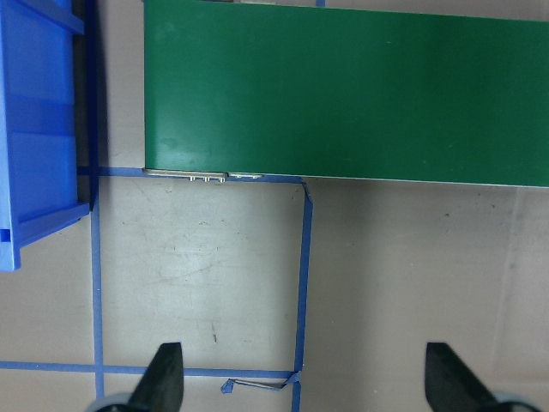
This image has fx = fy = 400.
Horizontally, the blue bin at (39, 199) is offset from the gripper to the left.
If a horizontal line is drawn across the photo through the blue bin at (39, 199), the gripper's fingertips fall below it.
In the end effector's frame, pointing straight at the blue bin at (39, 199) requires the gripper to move up.
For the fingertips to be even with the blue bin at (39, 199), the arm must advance 21 cm.
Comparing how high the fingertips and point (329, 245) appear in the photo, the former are lower.
